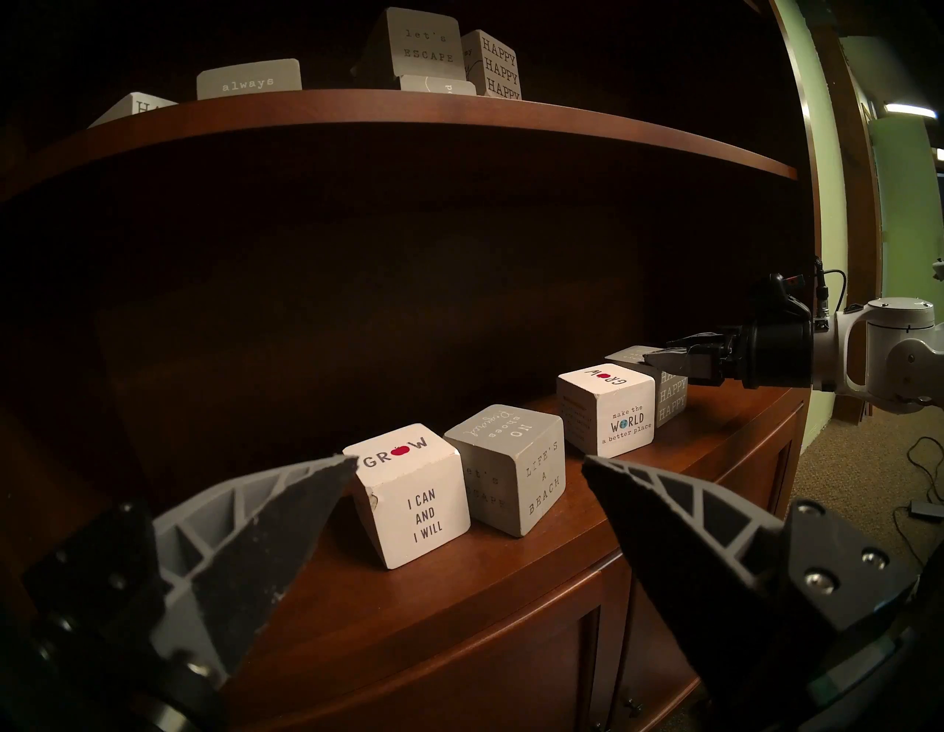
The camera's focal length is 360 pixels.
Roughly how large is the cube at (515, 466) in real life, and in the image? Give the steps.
True size ≈ 10.9 cm
Endpoints: (495, 404), (535, 524)
Apparent size = sqrt((535 - 495)^2 + (524 - 404)^2) = 126 px
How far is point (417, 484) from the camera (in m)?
0.26
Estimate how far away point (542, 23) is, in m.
0.42
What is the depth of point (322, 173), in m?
0.23
